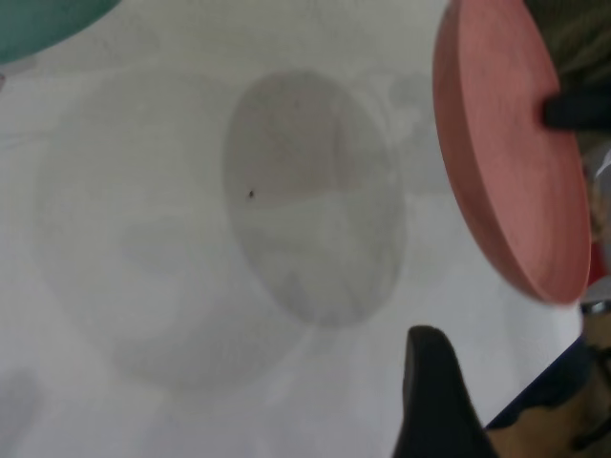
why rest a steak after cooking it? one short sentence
Resting lets the juices settle so less runs out when you cut it.
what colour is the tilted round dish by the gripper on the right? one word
Pink
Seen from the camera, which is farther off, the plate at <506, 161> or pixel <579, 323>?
I think pixel <579, 323>.
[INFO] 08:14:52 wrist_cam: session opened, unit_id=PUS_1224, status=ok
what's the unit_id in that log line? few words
It's PUS_1224
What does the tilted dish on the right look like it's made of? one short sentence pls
It looks like it's made of plastic.
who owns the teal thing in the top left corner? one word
Can't tell from the photo.
